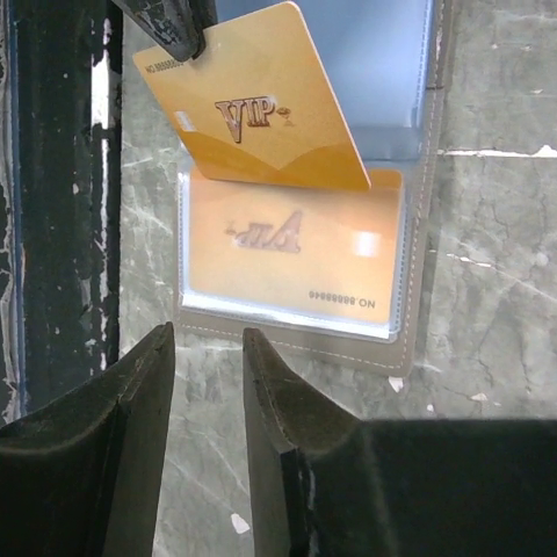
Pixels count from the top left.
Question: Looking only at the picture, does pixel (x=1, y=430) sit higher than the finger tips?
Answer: No.

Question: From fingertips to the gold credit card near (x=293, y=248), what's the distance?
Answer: It's 5.9 cm.

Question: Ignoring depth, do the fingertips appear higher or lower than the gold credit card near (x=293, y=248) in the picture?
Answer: In the picture, the fingertips appear lower than the gold credit card near (x=293, y=248).

